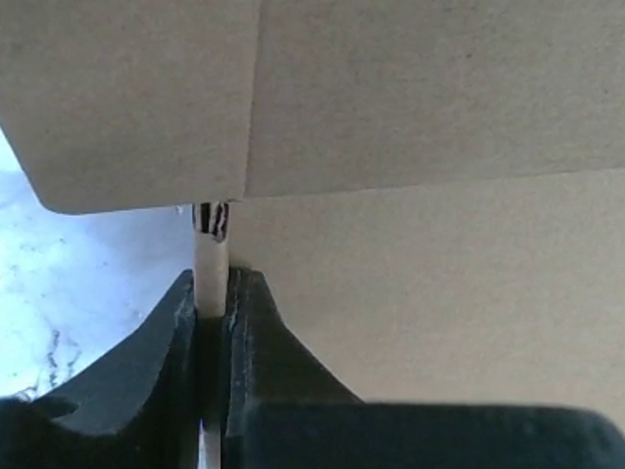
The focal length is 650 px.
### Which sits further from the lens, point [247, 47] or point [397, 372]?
point [397, 372]

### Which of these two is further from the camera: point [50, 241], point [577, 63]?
point [50, 241]

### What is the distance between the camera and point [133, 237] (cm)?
16.7

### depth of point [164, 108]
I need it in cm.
9.5

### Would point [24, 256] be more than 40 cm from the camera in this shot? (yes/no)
no

